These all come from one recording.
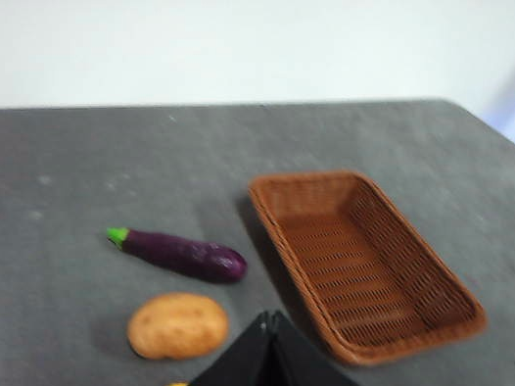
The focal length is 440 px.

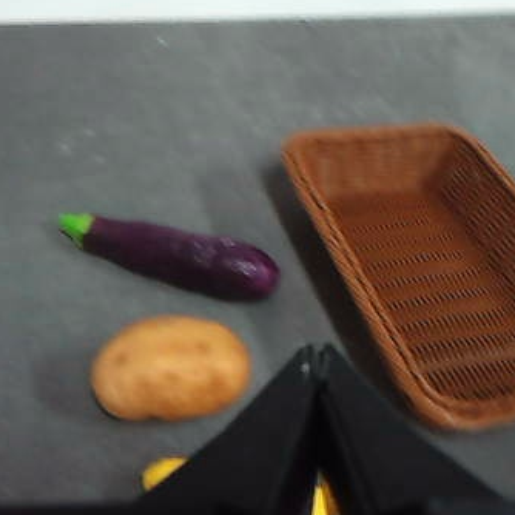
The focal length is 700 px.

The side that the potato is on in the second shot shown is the left.
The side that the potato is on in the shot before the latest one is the left.
